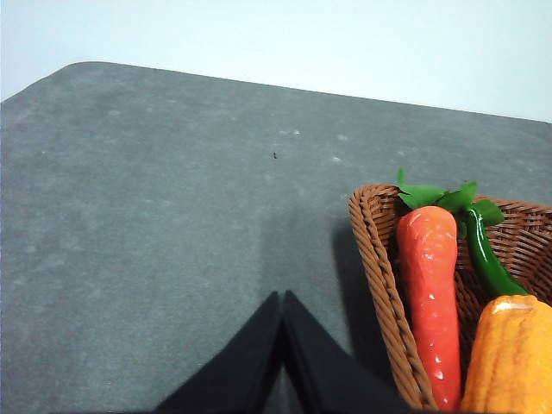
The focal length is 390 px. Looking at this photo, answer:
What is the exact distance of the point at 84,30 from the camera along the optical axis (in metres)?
0.664

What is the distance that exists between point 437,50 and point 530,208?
0.468m

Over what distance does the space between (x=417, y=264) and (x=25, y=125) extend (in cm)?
45.4

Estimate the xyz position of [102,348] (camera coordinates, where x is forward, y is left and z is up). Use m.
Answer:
(0.236, 0.111, -0.085)

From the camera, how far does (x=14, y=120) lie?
0.463m

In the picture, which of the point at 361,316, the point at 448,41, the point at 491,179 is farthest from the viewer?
the point at 448,41

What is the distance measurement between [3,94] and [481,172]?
82.3 cm

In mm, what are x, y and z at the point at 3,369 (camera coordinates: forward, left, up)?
(216, 157, -90)

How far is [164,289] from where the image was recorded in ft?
0.921

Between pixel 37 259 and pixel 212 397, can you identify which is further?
pixel 37 259

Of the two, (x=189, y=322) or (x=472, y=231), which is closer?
(x=189, y=322)

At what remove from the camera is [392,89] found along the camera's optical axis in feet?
2.402

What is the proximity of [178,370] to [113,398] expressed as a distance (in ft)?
0.117

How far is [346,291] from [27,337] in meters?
0.213

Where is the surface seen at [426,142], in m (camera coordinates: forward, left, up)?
(0.593, -0.210, 0.096)

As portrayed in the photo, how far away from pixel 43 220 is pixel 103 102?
0.909ft

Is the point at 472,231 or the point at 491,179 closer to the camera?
the point at 472,231

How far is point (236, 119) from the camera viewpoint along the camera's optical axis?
1.853 ft

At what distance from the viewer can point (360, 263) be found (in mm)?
335

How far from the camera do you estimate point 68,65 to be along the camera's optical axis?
0.665m

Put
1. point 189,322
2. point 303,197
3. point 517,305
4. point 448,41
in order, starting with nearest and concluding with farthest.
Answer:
point 517,305
point 189,322
point 303,197
point 448,41

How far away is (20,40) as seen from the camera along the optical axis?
2.194 ft

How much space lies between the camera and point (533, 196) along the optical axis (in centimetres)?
48.9
